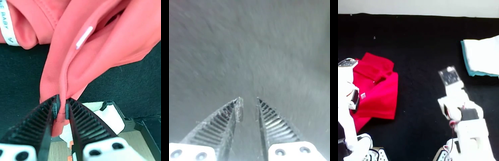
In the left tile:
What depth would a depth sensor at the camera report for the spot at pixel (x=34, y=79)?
The depth is 19.8 cm.
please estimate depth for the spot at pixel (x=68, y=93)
13.4 cm or so.
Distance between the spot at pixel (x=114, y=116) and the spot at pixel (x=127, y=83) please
Close to 6.1 cm.
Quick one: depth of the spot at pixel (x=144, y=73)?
About 23.5 cm.
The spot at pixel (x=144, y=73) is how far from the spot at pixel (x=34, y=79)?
Approximately 16.2 cm.
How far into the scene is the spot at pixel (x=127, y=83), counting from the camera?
The depth is 24.1 cm.
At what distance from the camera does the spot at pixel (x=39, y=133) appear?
8.7 cm from the camera.
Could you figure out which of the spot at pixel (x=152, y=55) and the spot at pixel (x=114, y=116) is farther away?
Farther: the spot at pixel (x=114, y=116)
